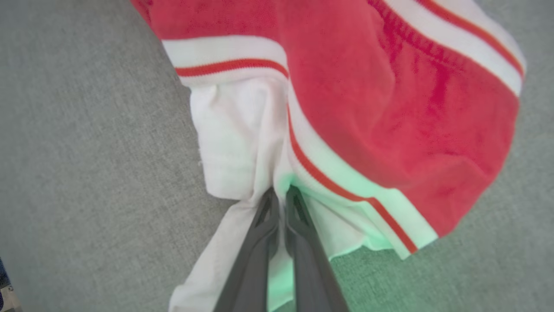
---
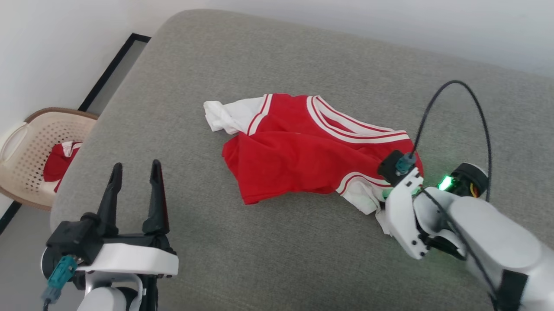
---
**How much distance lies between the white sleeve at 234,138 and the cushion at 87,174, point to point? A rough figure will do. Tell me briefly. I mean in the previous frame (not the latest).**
8 centimeters

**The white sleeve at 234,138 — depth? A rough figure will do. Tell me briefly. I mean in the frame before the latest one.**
Its depth is about 9 centimeters.

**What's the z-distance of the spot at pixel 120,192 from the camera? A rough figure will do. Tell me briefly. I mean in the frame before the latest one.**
10 centimeters from the camera.

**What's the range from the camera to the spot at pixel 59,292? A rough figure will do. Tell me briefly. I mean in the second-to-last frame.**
Looks like 11 centimeters.

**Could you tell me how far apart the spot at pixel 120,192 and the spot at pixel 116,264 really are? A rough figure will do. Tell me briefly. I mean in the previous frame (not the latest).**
They're about 4 centimeters apart.

